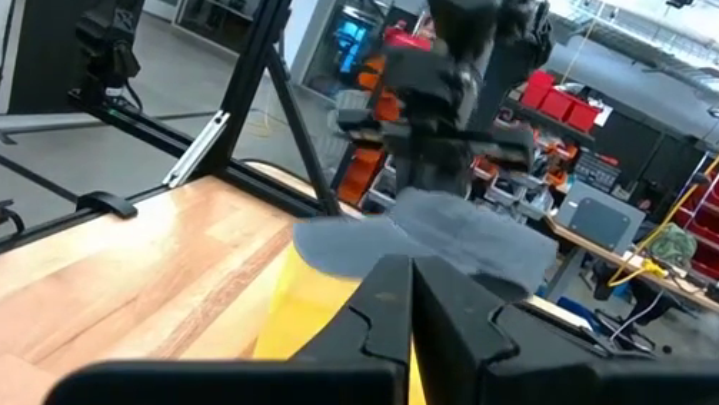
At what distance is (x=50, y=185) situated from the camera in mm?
1866

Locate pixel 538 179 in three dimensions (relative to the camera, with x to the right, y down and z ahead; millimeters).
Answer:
(763, -99, 1969)

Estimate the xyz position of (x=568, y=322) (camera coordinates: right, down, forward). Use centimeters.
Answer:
(33.9, 19.4, 75.5)

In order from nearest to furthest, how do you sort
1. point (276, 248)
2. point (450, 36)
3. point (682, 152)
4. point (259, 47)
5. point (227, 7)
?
point (450, 36) < point (276, 248) < point (259, 47) < point (682, 152) < point (227, 7)

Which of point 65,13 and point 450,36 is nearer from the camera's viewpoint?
point 450,36

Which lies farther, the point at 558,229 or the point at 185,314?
the point at 558,229

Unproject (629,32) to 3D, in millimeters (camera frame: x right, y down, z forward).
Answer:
(2083, -1311, 3484)

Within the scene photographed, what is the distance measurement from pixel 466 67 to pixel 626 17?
389.1cm

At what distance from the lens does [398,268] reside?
0.089m

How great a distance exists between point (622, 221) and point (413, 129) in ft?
6.058

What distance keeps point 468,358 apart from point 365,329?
0.014m

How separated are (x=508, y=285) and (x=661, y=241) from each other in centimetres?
251.9

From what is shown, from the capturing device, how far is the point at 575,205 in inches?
77.85

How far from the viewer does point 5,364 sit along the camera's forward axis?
1.018ft

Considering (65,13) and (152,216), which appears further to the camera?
(65,13)

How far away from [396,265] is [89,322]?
1.202 ft

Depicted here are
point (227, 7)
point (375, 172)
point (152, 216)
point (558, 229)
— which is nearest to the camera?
point (152, 216)

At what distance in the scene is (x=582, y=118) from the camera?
1924 mm

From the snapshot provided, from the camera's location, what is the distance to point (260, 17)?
67.1cm

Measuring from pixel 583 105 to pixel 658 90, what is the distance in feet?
7.415

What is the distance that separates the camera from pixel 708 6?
10.840 ft

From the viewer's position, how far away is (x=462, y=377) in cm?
6.6

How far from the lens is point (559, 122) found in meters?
1.919
